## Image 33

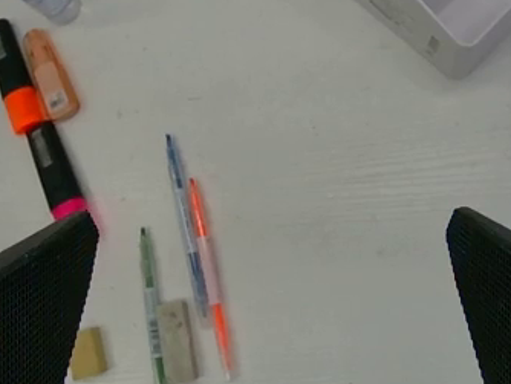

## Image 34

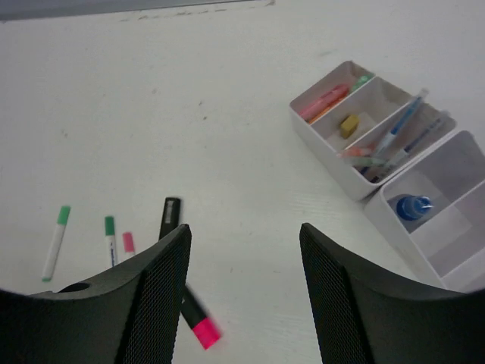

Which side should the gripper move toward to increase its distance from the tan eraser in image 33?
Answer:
right
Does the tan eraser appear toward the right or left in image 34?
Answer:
right
